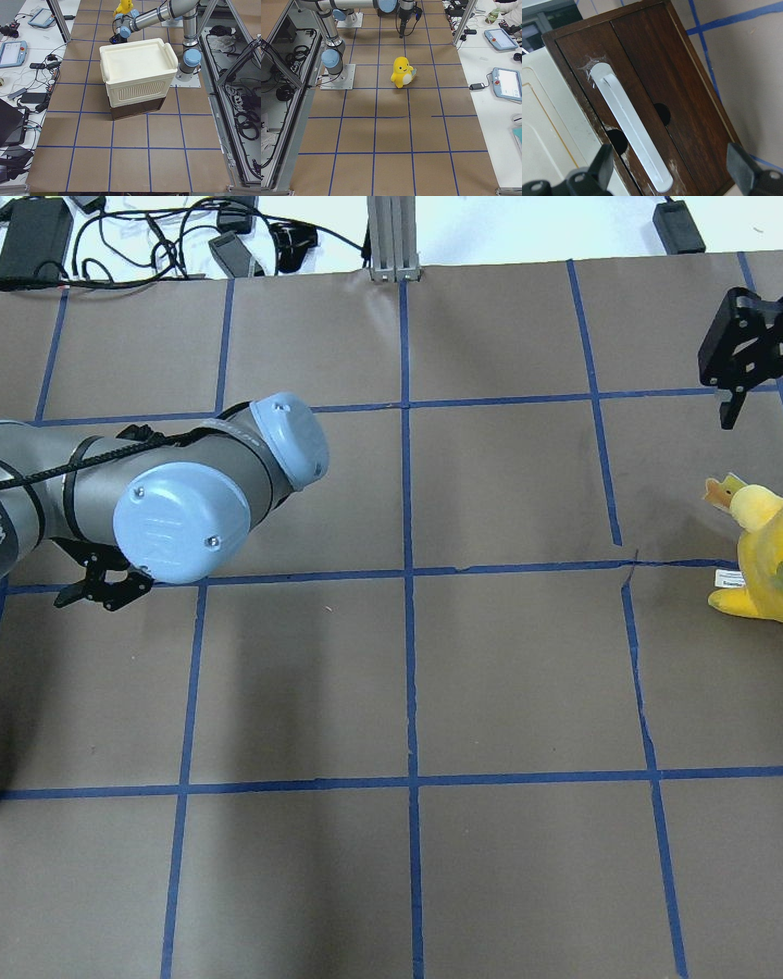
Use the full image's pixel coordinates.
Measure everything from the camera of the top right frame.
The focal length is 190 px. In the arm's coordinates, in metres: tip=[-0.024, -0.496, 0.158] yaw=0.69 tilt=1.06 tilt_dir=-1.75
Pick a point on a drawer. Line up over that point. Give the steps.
Drawer: pixel (685, 78)
Spot straight below the gripper: (780, 67)
Gap right in the image ≈ -0.107 m
Gap up in the image ≈ -0.064 m
Image right, in the arm's axes = (cos(yaw), sin(yaw)) = (cos(0.69), sin(0.69)) = (0.771, 0.637)
Image up, in the arm's axes = (-sin(yaw), cos(yaw)) = (-0.637, 0.771)
Move = gap right × image right + gap up × image up = -0.107 × (0.771, 0.637) + (-0.064) × (-0.637, 0.771) = (-0.042, -0.118) m
Goal = tip + move = (-0.024, -0.496) + (-0.042, -0.118) = (-0.066, -0.614) m
Distance to move = √((-0.042)² + (-0.118)²) = 0.125 m
Already lined up (within 0.02 m)? 0.125 ≥ 0.02, so no
